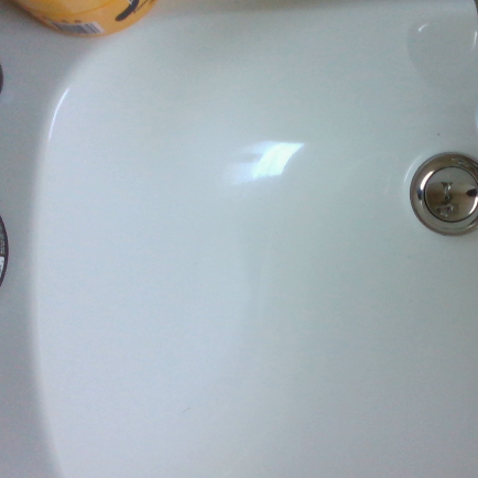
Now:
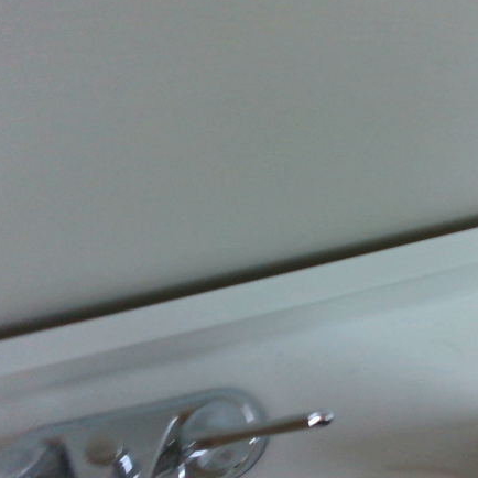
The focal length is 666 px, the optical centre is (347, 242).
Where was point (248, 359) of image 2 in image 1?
out of view
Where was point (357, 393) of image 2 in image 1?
out of view
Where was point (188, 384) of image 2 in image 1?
out of view
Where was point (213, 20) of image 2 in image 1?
out of view
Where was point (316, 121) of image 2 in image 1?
out of view
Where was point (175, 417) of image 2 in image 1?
out of view
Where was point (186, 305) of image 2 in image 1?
out of view
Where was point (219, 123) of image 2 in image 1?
out of view
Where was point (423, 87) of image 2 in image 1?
out of view
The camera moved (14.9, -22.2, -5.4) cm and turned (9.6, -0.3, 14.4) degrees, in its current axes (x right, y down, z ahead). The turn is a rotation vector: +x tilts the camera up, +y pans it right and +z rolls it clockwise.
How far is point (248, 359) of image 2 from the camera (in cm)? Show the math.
Match in image 1: out of view, so can't triangulate
Depth by eye ≈ 38.9 cm
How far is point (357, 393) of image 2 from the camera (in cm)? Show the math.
Match in image 1: out of view, so can't triangulate
Depth by eye ≈ 38.5 cm
